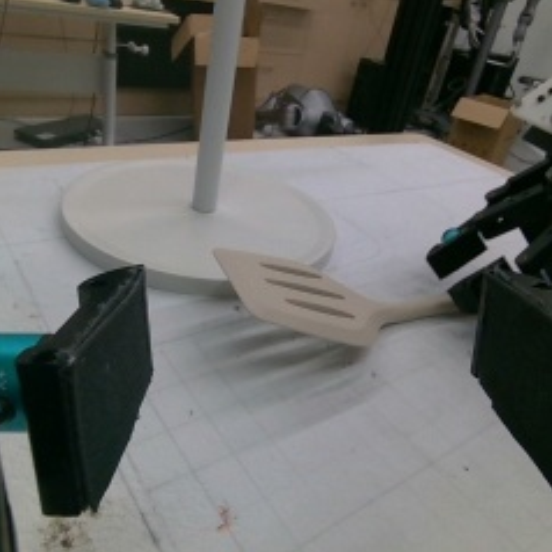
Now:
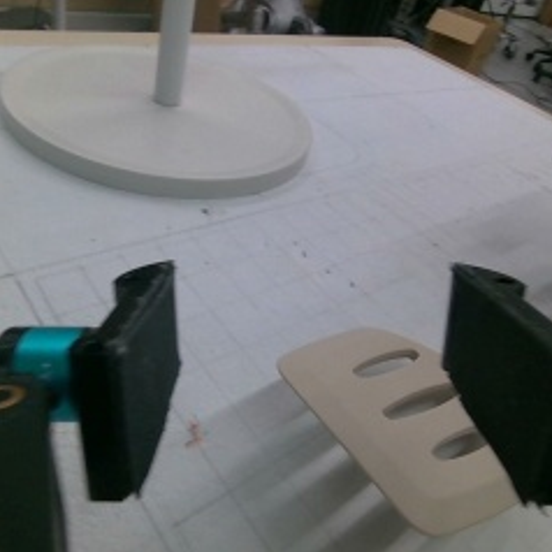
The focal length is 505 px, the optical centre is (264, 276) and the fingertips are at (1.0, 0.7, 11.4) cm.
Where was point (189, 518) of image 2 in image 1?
out of view
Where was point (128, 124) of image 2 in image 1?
[169, 230]
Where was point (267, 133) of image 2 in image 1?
[294, 233]
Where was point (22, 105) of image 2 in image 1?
[79, 218]
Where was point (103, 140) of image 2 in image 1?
[147, 246]
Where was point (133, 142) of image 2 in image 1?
[173, 247]
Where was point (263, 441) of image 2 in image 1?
[288, 526]
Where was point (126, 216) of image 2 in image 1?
[166, 315]
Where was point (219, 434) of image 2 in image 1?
[248, 519]
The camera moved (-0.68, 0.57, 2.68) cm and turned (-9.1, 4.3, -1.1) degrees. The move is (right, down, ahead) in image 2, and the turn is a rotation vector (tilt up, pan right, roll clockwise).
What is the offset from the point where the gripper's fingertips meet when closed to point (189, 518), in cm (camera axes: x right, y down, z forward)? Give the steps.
Match in image 1: out of view, so can't triangulate
Depth by eye ≈ 15.4 cm
Right of the camera = (x − centre x) × depth / focal length = (189 − 264) × 15.4 / 505 = -2.3 cm
Down from the camera = (y − centre y) × depth / focal length = (518 − 276) × 15.4 / 505 = 7.4 cm
From the fingertips = (right, down, depth) − fingertips = (-2.3, 7.4, 15.4) − (1.0, 0.7, 11.4) = (-3.3, 6.7, 4.0) cm
Between the fingers? no
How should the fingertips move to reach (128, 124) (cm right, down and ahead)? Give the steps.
Match in image 1: (169, 230)
Lens distortion: small, but the point shifts too little to triangulate reliably
Depth by eye ≈ 31.3 cm
Right of the camera = (x − centre x) × depth / focal length = (128 − 264) × 31.3 / 505 = -8.4 cm
Down from the camera = (y − centre y) × depth / focal length = (124 − 276) × 31.3 / 505 = -9.4 cm
From the fingertips = (right, down, depth) − fingertips = (-8.4, -9.4, 31.3) − (1.0, 0.7, 11.4) = (-9.4, -10.1, 19.9) cm
Between the fingers? no
